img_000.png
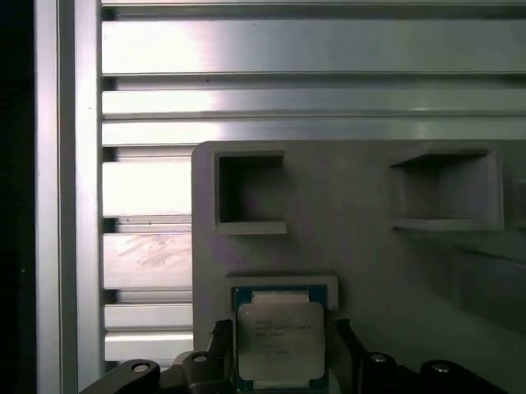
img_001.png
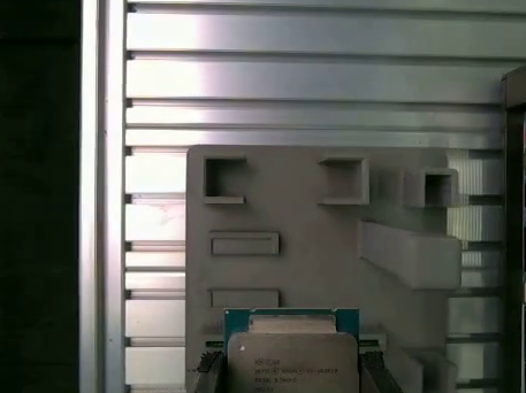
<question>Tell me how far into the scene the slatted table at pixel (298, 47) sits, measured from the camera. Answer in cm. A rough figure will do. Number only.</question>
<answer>38</answer>
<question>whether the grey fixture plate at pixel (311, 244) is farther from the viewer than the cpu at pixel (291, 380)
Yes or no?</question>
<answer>yes</answer>
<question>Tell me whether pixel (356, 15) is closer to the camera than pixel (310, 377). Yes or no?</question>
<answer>no</answer>
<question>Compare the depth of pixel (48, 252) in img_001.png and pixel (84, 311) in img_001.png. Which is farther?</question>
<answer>pixel (48, 252) in img_001.png</answer>
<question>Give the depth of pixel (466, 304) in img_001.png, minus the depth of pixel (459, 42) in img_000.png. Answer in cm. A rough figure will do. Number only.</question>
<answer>21</answer>
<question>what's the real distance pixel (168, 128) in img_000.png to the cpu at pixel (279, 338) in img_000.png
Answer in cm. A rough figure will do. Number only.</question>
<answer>13</answer>
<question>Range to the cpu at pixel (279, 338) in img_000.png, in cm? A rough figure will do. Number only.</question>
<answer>16</answer>
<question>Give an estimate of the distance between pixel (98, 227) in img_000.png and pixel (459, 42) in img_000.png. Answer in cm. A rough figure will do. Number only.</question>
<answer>23</answer>
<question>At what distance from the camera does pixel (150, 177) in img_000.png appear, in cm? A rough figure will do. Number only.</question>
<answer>18</answer>
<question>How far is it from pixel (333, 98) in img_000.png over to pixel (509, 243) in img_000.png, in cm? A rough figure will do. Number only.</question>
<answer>13</answer>
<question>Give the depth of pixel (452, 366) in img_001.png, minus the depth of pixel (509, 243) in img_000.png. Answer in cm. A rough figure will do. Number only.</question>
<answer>17</answer>
